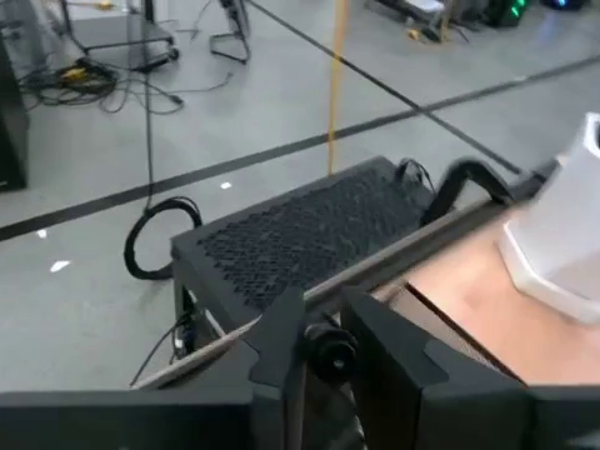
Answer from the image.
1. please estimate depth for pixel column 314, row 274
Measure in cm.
72 centimeters.
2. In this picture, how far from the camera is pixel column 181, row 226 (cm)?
149 centimeters.
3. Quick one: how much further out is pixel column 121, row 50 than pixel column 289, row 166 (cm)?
45 centimeters.
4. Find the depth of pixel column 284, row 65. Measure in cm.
273 centimeters.
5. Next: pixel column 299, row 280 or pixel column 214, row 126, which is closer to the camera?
Pixel column 299, row 280.
